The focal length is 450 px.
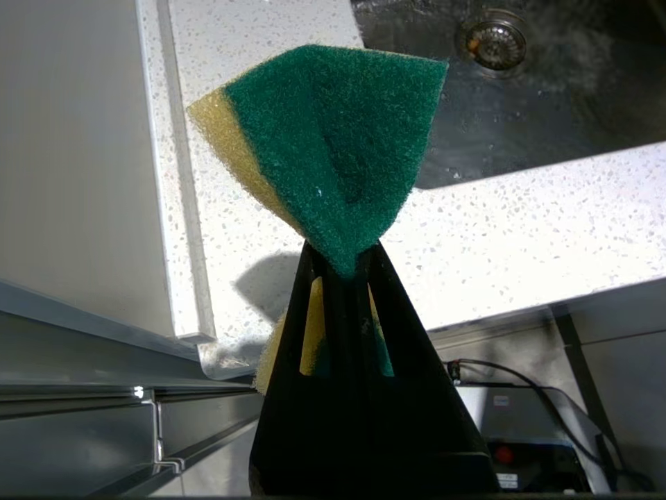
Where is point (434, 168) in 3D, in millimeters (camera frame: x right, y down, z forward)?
(136, -109, 618)

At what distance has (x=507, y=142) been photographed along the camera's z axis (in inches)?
24.91

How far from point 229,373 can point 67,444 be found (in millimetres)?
107

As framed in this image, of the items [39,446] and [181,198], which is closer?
[39,446]

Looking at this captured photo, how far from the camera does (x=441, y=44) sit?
0.689 meters

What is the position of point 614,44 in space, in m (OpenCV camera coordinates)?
(0.412, -0.302, 0.687)

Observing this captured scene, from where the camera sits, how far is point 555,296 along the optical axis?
32.4 cm

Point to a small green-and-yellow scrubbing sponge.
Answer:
(332,146)

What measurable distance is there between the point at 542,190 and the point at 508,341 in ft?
2.982

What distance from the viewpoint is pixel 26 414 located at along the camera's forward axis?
18.4 centimetres

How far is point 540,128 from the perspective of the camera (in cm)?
64.1

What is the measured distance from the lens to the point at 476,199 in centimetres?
34.4

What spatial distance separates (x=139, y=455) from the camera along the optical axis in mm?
280

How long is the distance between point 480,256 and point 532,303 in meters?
0.047

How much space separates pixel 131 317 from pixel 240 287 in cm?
9.0

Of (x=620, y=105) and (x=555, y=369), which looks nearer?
(x=620, y=105)

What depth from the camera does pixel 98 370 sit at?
0.221 m

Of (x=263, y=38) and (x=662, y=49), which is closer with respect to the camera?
(x=263, y=38)
